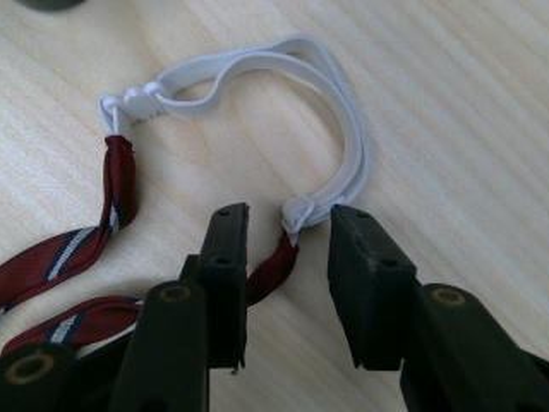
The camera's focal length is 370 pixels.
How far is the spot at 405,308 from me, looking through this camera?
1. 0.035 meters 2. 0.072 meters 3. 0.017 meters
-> 2. 0.072 meters
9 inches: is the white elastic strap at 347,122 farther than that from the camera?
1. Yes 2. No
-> 2. No
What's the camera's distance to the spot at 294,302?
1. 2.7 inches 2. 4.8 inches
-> 2. 4.8 inches
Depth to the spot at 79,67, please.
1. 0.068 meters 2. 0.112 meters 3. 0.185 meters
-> 2. 0.112 meters
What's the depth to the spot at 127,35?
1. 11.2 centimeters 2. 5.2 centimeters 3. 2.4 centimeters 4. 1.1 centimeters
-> 1. 11.2 centimeters
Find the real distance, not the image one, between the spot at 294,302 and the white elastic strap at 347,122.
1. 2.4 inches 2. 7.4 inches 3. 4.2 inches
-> 1. 2.4 inches
